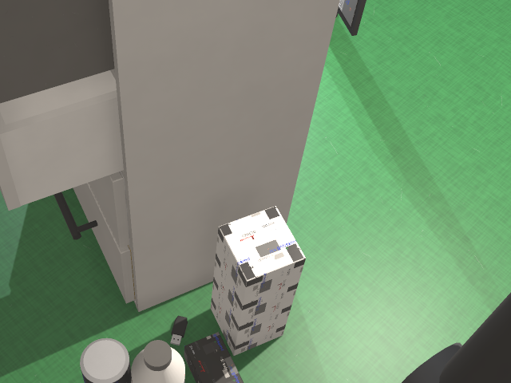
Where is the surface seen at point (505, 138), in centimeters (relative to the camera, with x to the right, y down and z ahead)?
(40.3, -8.6, 123.4)

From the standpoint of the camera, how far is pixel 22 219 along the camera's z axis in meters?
1.07

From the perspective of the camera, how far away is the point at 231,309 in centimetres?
91.6

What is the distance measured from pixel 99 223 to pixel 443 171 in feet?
1.77

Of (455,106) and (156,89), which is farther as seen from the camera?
(455,106)

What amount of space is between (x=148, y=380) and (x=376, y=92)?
25.79 inches

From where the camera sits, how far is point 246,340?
0.96 meters

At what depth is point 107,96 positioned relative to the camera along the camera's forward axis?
67.3 cm

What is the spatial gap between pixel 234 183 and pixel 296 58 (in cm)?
18.7

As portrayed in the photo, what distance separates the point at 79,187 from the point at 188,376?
289 mm

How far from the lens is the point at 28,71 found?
0.60m

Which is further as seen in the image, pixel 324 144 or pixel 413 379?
pixel 324 144

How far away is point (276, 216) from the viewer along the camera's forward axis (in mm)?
859

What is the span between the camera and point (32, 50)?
1.916 ft

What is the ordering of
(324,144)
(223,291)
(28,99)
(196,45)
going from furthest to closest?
(324,144), (223,291), (28,99), (196,45)

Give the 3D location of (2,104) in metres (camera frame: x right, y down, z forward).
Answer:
(-0.262, -0.090, 0.793)

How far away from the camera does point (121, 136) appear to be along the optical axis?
705 mm
